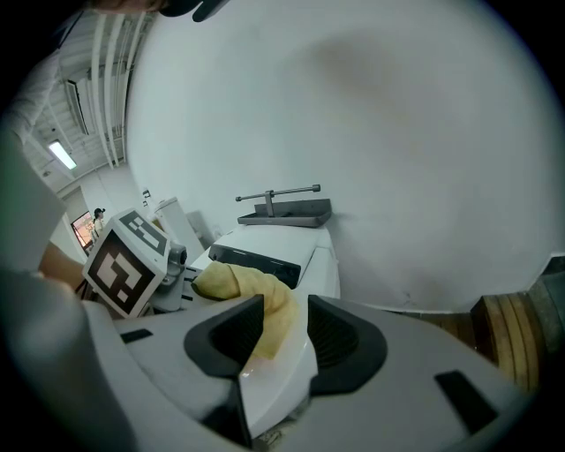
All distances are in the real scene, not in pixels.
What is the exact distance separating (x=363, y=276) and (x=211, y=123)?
2.719 feet

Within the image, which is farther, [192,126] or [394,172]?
[192,126]

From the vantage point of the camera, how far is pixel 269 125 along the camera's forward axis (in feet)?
1.100

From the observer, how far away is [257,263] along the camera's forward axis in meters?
0.255

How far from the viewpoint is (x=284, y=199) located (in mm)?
433

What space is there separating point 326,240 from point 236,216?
47.7 cm

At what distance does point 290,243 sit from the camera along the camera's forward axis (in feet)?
0.914

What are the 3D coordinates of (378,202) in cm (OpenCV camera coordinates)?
(24.4, -6.4, 29.7)

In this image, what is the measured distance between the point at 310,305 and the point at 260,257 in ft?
0.578

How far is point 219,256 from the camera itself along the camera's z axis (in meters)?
0.331

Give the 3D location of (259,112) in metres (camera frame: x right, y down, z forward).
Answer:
(-0.070, -0.346, 0.324)

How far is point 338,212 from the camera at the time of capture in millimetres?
364

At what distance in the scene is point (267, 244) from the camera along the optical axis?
294mm

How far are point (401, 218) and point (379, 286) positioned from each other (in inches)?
10.82

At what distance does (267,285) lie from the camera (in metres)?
0.169

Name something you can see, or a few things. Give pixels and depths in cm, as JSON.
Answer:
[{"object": "cloth", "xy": [237, 283], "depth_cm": 15.6}]

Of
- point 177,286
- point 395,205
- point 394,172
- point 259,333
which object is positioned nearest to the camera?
point 259,333

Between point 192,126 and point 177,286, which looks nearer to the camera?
point 177,286
